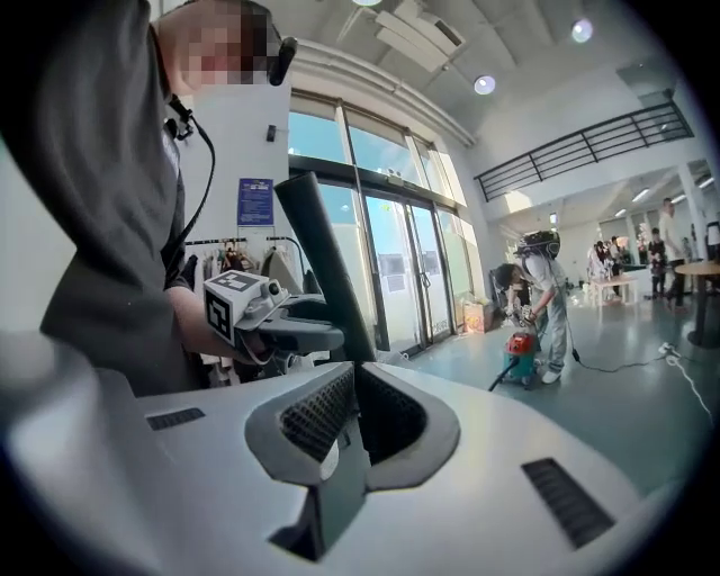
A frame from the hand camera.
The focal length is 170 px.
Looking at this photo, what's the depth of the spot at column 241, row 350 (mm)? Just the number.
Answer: 177
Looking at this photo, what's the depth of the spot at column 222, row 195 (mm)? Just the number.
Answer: 1106
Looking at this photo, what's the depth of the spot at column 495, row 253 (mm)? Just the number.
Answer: 3622
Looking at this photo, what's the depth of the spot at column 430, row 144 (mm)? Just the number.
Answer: 3490
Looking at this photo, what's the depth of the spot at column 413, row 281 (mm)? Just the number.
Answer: 2465
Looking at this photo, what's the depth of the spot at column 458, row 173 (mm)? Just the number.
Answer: 3259
